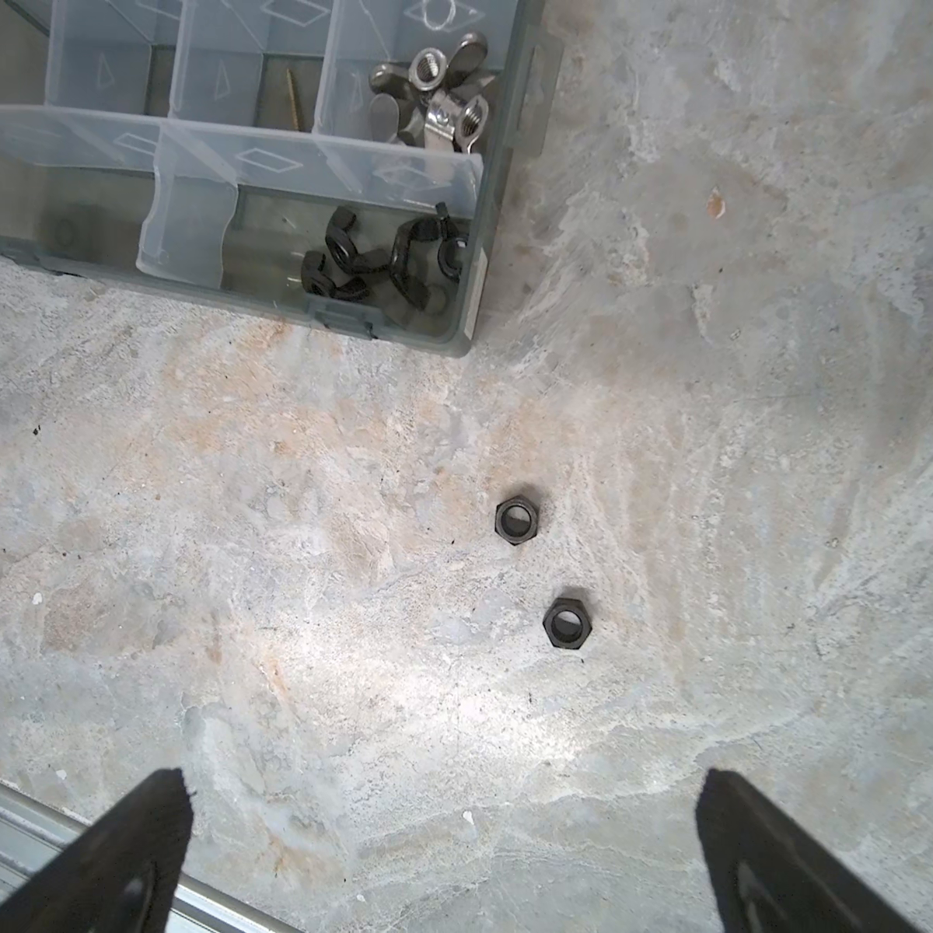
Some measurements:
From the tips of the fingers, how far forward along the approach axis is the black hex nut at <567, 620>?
That'd be 142 millimetres.
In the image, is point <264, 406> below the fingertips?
No.
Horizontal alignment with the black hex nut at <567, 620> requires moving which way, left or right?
Right.
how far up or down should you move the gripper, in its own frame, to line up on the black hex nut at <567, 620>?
Go 75 millimetres down.
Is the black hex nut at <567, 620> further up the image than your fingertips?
Yes.
